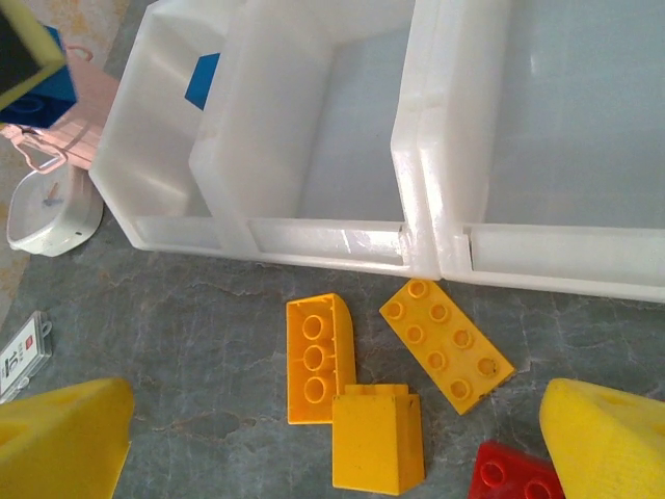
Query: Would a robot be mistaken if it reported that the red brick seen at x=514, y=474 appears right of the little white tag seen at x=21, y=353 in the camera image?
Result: no
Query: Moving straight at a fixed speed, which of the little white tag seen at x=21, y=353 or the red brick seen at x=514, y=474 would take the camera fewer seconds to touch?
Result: the red brick
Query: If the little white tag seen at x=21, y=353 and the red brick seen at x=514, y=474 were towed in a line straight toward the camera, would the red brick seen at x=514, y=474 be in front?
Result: yes
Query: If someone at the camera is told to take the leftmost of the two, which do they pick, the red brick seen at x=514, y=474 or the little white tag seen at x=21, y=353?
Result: the little white tag
